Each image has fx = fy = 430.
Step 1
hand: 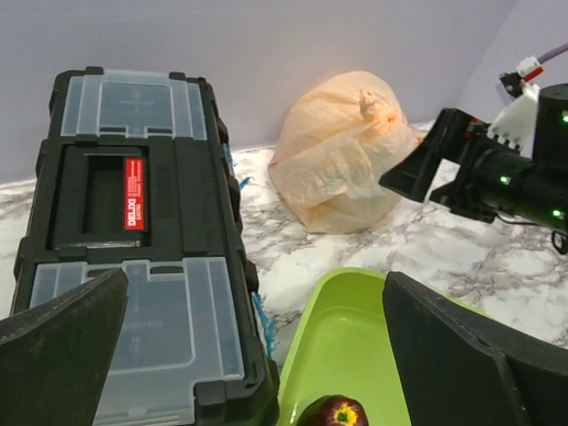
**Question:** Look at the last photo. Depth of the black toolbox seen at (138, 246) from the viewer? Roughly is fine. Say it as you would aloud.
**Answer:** Thirty-four centimetres

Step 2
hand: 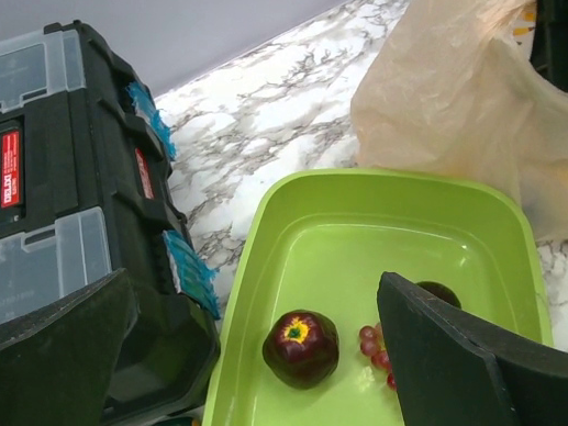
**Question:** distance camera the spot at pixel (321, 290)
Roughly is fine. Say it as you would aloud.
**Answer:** Forty-nine centimetres

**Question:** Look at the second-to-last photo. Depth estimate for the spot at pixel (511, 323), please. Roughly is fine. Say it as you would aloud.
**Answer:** Sixty-four centimetres

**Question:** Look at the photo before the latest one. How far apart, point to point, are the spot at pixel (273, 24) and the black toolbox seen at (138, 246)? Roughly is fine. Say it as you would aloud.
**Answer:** Forty-three centimetres

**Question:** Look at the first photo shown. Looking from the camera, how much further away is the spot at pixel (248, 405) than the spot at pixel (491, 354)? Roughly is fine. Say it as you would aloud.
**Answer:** Twenty centimetres

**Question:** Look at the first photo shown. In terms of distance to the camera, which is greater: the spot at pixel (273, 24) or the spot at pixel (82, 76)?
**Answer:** The spot at pixel (273, 24)

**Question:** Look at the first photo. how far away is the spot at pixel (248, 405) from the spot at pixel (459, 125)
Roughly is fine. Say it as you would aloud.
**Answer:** Thirty-four centimetres

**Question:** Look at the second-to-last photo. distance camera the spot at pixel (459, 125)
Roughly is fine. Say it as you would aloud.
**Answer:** Forty-four centimetres

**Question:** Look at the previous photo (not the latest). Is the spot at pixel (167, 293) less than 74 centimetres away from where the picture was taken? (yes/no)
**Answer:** Yes

